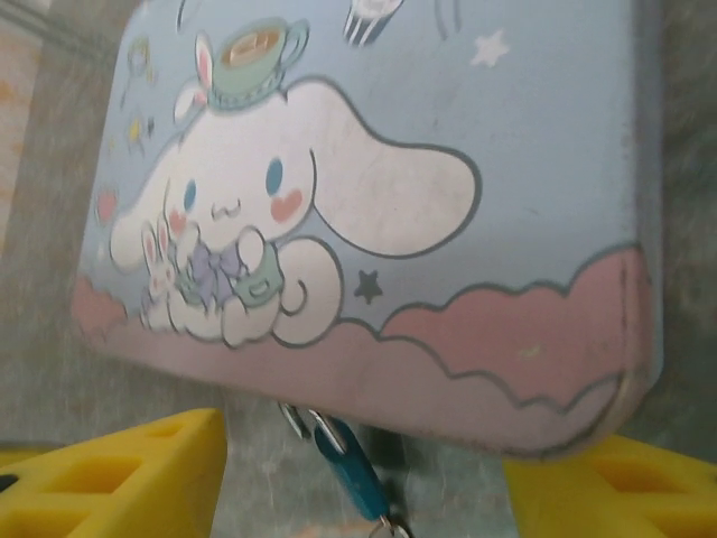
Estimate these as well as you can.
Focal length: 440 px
Let me know the depth of point (x=24, y=348). Reply in plain English.
Approximately 413 mm.
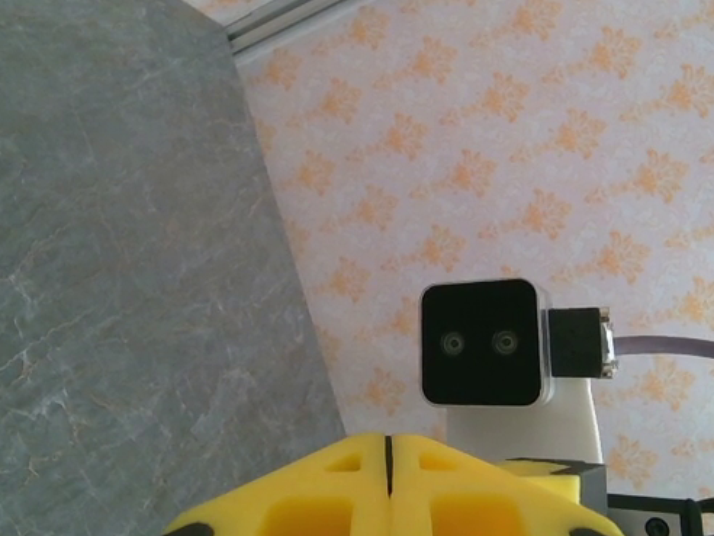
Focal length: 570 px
Let me know the depth of point (x=292, y=157). Reply in plain English.
Approximately 732 mm.
